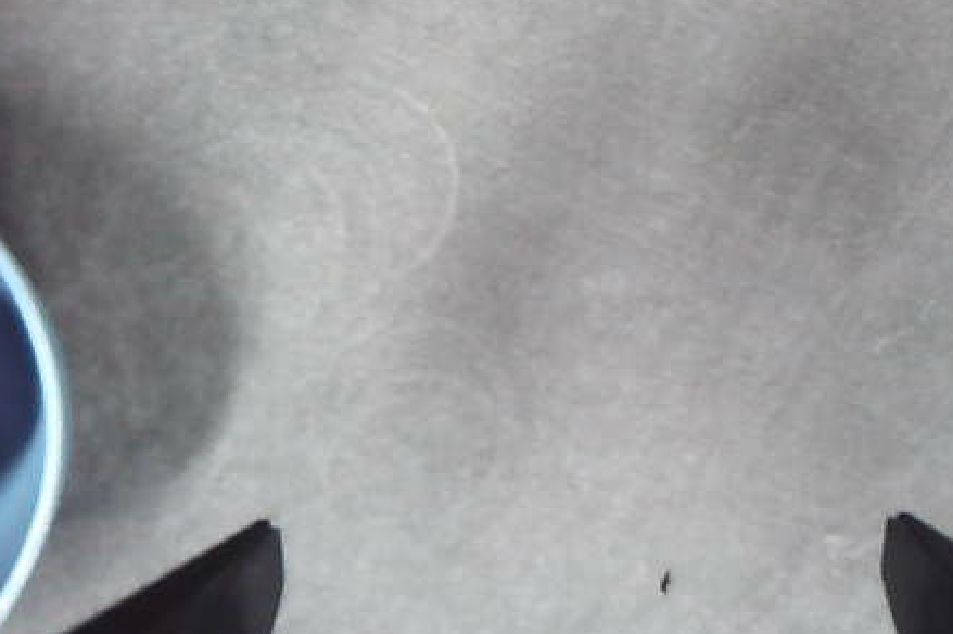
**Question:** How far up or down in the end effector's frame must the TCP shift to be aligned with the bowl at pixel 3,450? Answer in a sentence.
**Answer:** The TCP, moving up or down in the end effector's frame to center on the bowl at pixel 3,450, needs to go 3.4 centimeters down.

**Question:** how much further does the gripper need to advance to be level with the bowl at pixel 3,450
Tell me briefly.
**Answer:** The bowl at pixel 3,450: 8.7 centimeters.

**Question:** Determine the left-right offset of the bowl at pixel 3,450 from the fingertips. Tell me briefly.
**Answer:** For the bowl at pixel 3,450: 12.8 centimeters to the left.

